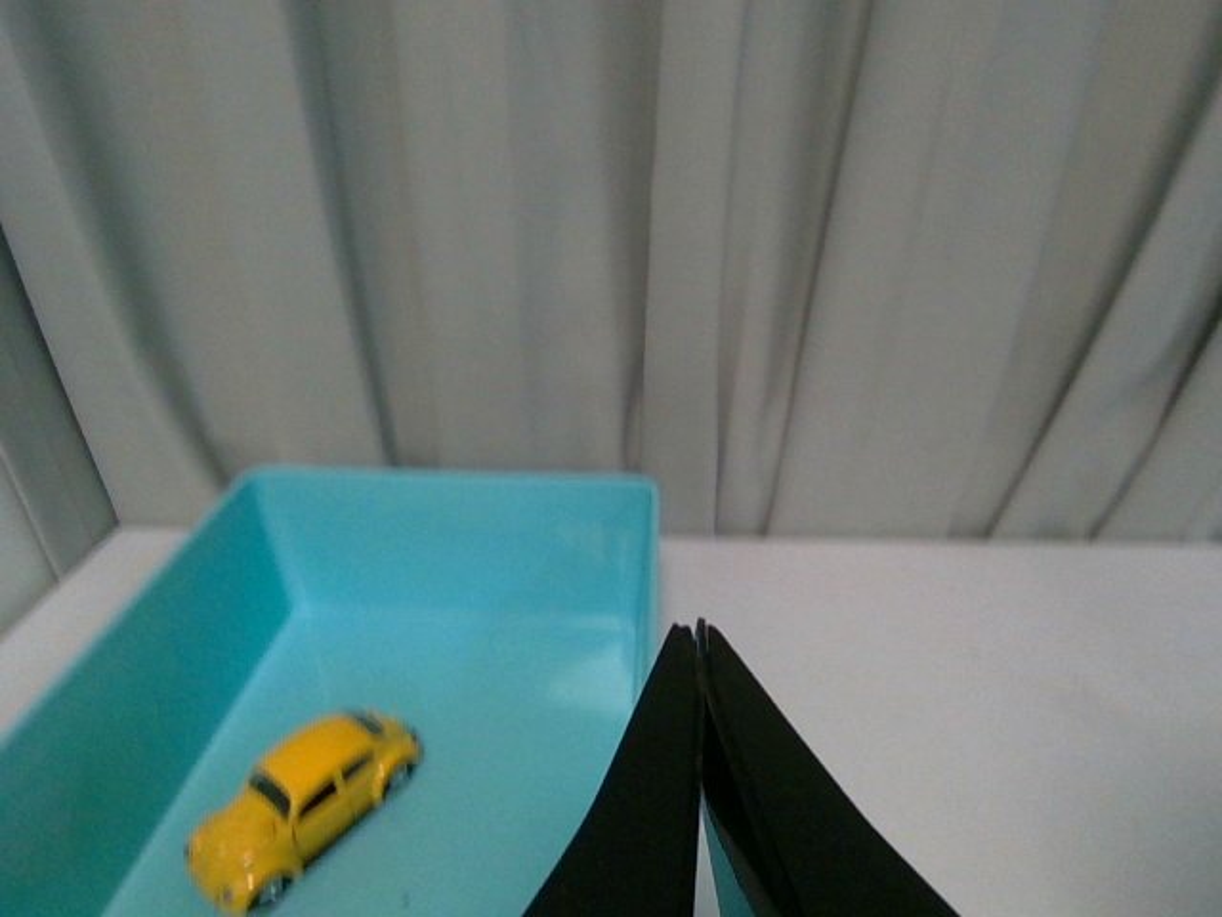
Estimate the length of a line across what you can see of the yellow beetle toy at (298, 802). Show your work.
Actual span ≈ 4.8 cm
Edge pixels: (261, 761), (333, 842)
Span in the image = √((333 − 261)² + (842 − 761)²) = 108 px
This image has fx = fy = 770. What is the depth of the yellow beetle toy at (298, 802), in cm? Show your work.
Depth = focal length × actual span / span in the image = 770 × 4.8 / 108 = 34.2 cm
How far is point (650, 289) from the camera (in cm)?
42.9
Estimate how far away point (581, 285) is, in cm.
44.0
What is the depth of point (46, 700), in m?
0.293
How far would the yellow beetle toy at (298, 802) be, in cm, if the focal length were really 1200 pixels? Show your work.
Depth = focal length × actual span / span in the image = 1200 × 4.8 / 108 = 53.3 cm
